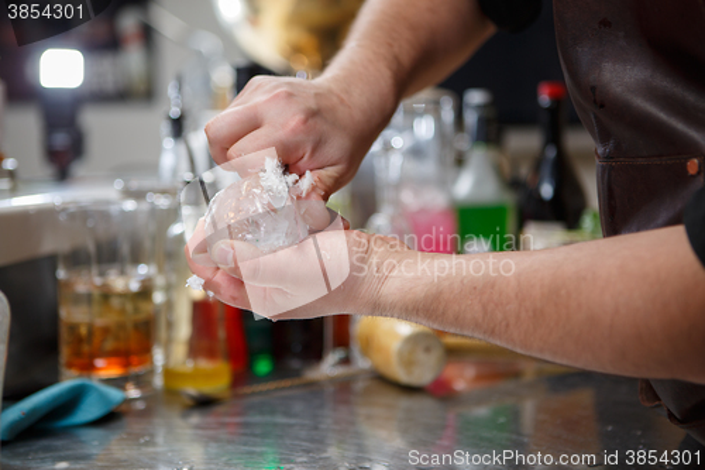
Looking at this photo, what's the depth of the lamp in inches? Answer in JSON. Answer: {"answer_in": 50.7}
What's the distance between the lamp seen at (x=61, y=106) and the glass of amber liquid seen at (x=107, y=292) in inches? Answer in JSON. Answer: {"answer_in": 19.6}
What's the range from the camera to the glass of amber liquid seen at (x=107, y=292) in inches? Answer in JSON. Answer: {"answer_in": 34.4}
Check whether the distance from the camera to point (x=591, y=281) exceeds 13 in. Answer in JSON. Answer: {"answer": true}
Looking at this photo, what's the depth of point (x=24, y=339) in inches? Answer in JSON. Answer: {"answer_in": 33.9}
Is the distance from the camera to point (x=175, y=236) greater than the distance to point (x=454, y=312)? Answer in JSON. Answer: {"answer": true}
If I drew a straight line from point (x=454, y=312) to point (x=24, y=339), how long would it be in inches? Answer in JSON. Answer: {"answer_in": 17.3}
